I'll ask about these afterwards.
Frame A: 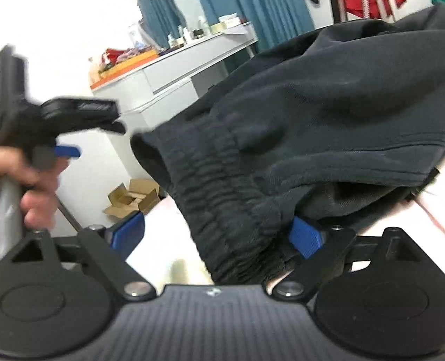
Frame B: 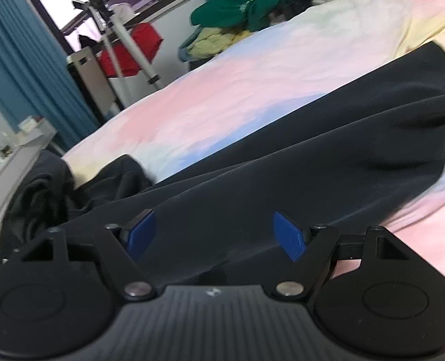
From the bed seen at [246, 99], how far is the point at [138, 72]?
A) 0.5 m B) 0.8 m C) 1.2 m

C

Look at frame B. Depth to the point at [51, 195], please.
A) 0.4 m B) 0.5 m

A

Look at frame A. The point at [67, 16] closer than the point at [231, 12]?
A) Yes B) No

A

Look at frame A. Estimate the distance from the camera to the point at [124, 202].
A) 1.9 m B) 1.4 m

B

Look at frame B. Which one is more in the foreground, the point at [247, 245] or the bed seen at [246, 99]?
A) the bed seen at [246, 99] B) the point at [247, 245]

B

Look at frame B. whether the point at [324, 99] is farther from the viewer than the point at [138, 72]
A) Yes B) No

B

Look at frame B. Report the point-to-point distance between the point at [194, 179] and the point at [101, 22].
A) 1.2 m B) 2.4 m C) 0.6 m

A

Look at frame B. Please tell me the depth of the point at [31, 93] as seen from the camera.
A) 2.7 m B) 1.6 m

B

